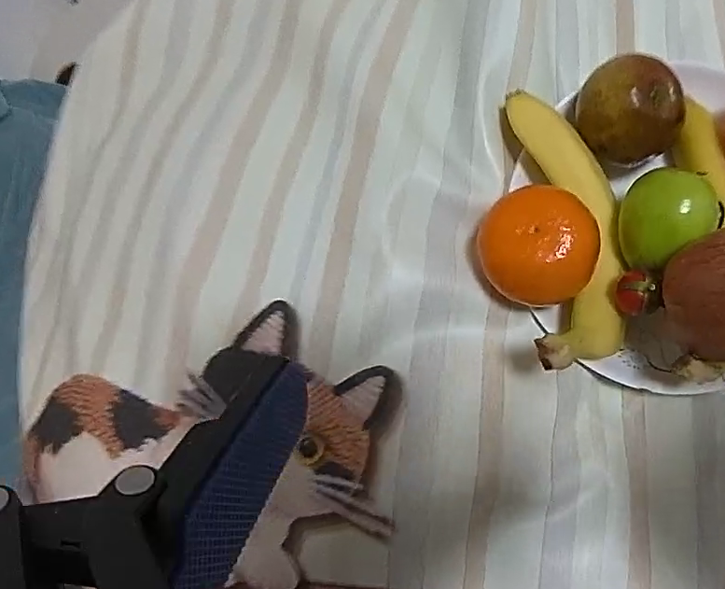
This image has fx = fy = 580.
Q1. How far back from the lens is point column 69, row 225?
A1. 394 mm

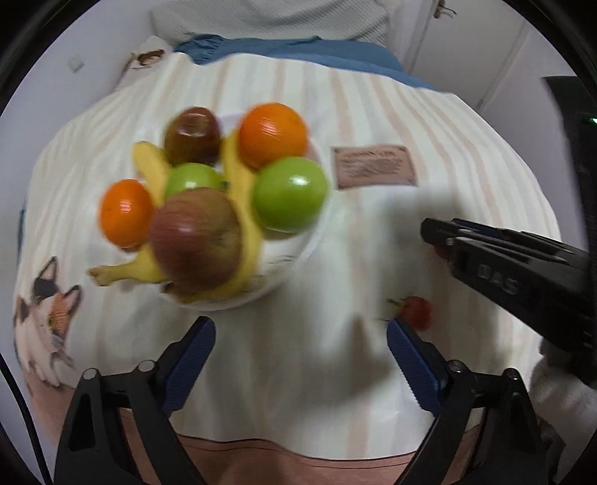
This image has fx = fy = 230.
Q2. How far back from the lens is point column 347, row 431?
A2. 129 mm

